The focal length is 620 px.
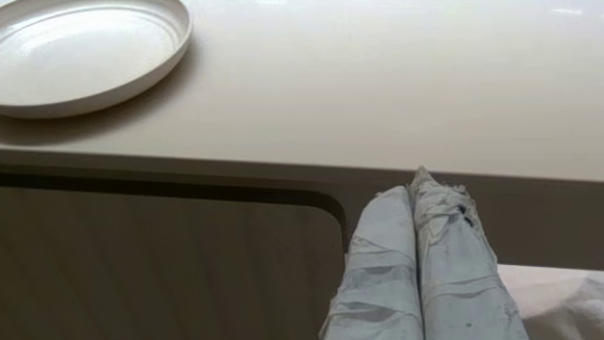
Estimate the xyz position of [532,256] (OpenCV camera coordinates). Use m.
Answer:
(0.171, 0.064, 0.437)

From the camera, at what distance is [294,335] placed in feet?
1.858

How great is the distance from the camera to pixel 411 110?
46.0 centimetres

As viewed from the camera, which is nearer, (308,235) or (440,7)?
(308,235)

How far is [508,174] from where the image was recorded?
1.300 feet

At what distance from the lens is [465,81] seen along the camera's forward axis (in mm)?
483

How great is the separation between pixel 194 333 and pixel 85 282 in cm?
11.0

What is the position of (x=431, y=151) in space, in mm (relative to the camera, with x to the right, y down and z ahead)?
(90, -12, 421)

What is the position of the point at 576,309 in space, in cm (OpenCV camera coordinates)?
(30.5, 15.4, 64.3)

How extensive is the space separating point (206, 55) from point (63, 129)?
0.133m

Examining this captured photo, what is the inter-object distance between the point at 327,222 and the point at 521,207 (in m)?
0.139

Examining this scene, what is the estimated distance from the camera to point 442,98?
468 mm

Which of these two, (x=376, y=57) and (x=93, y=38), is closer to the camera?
(x=376, y=57)

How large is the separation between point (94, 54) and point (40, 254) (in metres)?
0.177

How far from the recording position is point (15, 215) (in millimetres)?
514

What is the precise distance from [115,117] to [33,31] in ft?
0.542

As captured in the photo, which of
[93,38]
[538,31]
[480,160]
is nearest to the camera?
[480,160]

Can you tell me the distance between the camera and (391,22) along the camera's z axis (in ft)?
1.838

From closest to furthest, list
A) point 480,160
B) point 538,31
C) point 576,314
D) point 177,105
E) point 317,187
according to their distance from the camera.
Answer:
1. point 480,160
2. point 317,187
3. point 177,105
4. point 538,31
5. point 576,314

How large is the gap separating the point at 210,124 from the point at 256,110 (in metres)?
0.036

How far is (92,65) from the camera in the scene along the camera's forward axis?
1.768 ft

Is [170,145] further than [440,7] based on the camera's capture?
No

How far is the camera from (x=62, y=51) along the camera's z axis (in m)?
0.563
